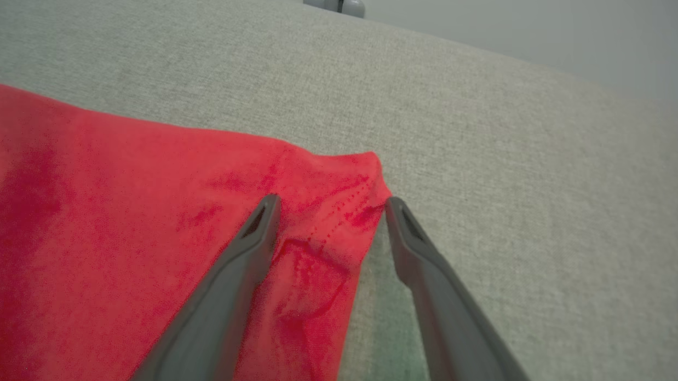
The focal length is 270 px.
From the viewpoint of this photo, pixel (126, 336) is 0.08m away.
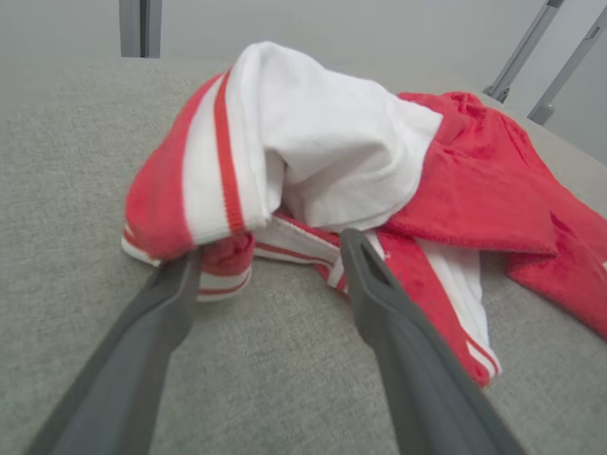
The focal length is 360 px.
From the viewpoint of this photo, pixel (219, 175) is 0.09m away.
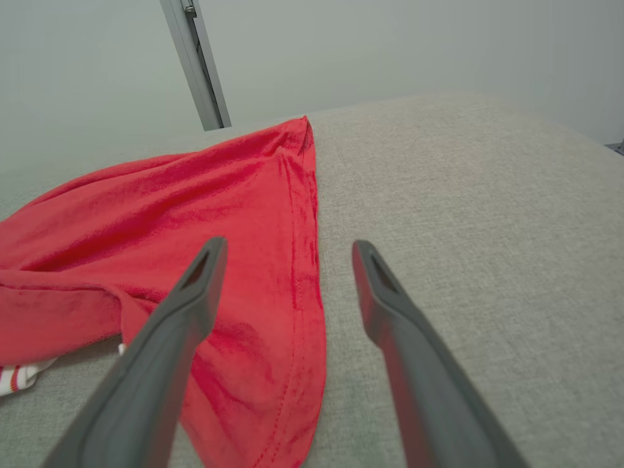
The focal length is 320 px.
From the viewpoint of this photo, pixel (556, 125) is 0.32m away.
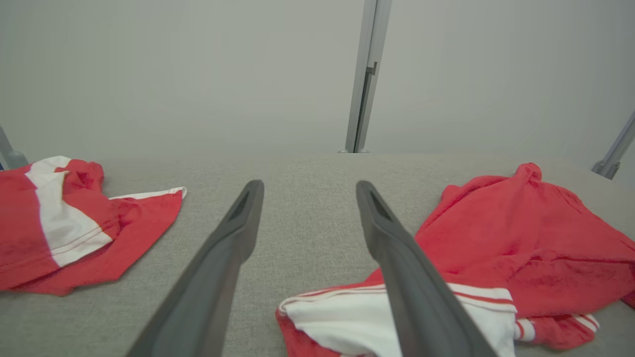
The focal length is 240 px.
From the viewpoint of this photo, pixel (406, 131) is 0.77m away.
